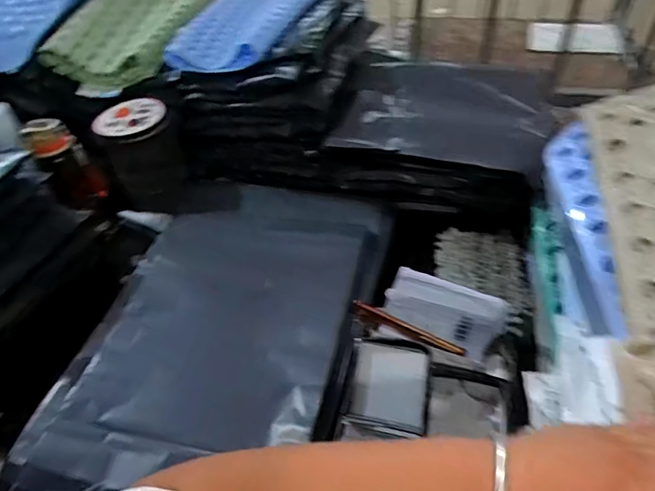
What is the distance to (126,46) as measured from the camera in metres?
1.08

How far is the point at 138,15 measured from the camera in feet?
3.65

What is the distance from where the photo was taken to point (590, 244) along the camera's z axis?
0.51m

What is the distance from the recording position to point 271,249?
91.4 centimetres

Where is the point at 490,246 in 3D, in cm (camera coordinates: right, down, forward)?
(27.7, 0.1, 82.6)

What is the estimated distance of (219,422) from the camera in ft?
2.33

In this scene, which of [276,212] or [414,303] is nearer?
[414,303]

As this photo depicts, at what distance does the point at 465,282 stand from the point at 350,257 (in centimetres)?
21.2

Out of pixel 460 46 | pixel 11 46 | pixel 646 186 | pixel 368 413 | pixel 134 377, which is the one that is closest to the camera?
pixel 646 186

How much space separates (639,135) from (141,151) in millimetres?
831

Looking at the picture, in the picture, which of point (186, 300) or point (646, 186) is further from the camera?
point (186, 300)

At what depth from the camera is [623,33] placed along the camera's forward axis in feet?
7.33

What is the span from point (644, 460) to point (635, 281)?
19.9 cm

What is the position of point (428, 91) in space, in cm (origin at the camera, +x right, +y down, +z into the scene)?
(19.9, -30.5, 95.5)

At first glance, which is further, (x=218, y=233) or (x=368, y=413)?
(x=218, y=233)

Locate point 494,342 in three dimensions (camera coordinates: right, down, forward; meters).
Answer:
(0.240, 0.141, 0.702)

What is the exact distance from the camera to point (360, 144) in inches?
32.45

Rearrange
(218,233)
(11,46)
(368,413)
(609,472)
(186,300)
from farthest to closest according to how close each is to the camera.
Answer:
1. (11,46)
2. (218,233)
3. (186,300)
4. (368,413)
5. (609,472)

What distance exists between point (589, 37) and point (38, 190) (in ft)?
7.88

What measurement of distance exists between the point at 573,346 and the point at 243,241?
597 millimetres

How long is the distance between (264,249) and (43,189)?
415mm

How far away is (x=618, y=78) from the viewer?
85.44 inches

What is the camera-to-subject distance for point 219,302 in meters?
0.80
